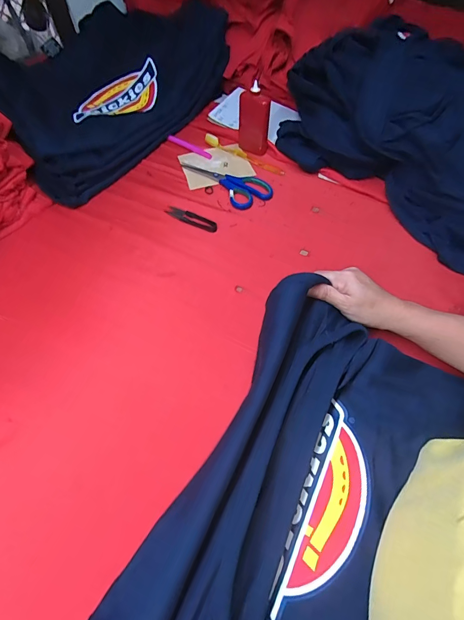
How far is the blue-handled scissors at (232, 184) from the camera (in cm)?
61.6
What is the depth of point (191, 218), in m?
0.56
